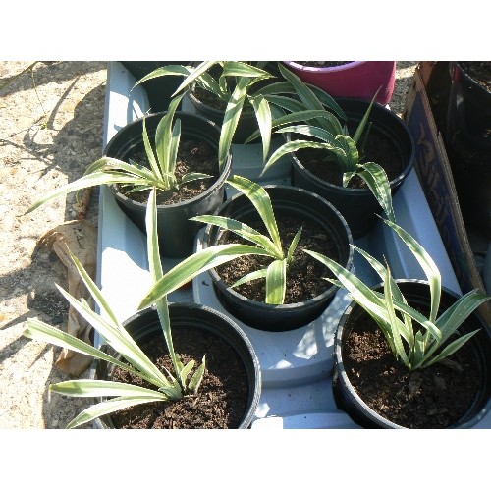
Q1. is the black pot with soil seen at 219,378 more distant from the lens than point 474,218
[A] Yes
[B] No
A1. B

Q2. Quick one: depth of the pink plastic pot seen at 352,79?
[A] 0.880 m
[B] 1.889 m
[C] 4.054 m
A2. A

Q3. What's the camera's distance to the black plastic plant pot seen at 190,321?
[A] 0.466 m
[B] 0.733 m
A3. B

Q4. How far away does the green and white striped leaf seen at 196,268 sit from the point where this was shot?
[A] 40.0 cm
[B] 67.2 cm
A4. B

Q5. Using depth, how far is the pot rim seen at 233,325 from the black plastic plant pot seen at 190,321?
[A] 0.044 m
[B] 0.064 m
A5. A

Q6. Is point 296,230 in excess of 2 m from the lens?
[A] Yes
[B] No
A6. B

